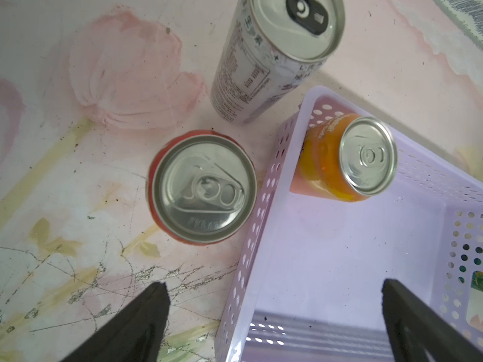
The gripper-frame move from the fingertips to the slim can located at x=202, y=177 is 4 cm left, 3 cm up and 4 cm forward.
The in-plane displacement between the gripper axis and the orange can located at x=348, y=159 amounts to 5 cm right and 2 cm up.
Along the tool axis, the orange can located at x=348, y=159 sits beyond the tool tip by 8 cm.
